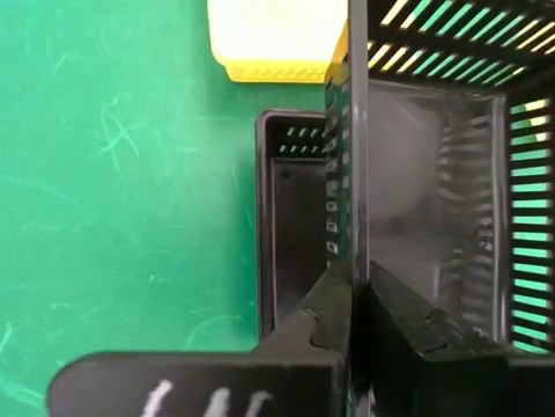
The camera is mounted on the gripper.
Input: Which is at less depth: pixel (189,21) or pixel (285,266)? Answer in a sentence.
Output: When pixel (189,21) and pixel (285,266) are compared by distance to the camera, the closer is pixel (285,266).
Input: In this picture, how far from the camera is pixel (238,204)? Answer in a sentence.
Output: The distance between the lens and pixel (238,204) is 238 mm.
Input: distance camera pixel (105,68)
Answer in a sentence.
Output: Pixel (105,68) has a depth from the camera of 230 mm.
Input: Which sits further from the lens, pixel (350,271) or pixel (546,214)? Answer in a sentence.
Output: Between pixel (546,214) and pixel (350,271), the object deeper in the scene is pixel (546,214).
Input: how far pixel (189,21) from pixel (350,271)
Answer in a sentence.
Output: The segment joining pixel (189,21) and pixel (350,271) has a length of 210 mm.
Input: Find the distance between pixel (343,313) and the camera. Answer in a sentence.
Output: The depth of pixel (343,313) is 71 mm.
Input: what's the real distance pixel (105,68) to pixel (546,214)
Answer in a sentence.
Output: The real-world distance between pixel (105,68) and pixel (546,214) is approximately 247 mm.
